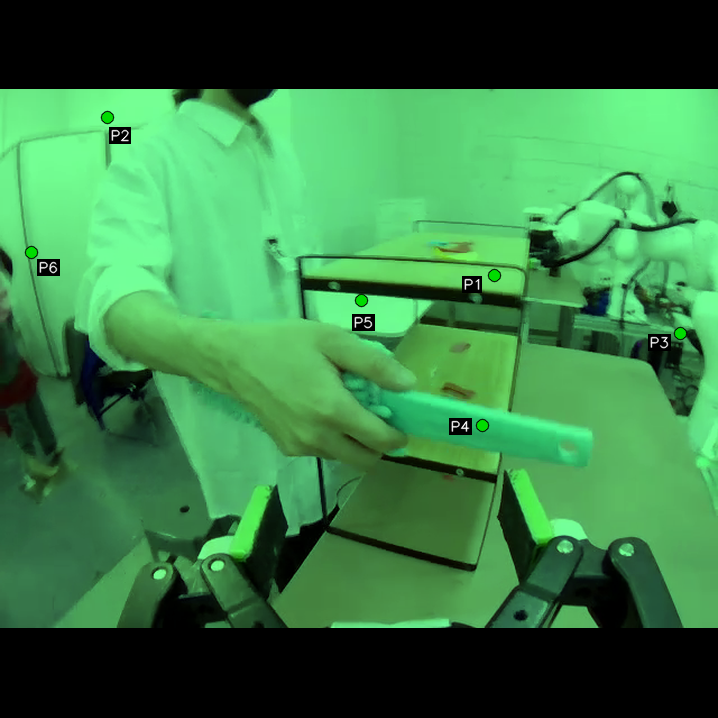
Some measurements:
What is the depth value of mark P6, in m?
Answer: 2.27 meters
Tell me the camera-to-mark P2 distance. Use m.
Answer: 2.28 meters
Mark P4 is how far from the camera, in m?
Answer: 0.22 meters
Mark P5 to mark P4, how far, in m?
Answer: 1.32 meters
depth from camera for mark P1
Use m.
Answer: 0.36 meters
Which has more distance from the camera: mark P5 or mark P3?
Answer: Mark P3
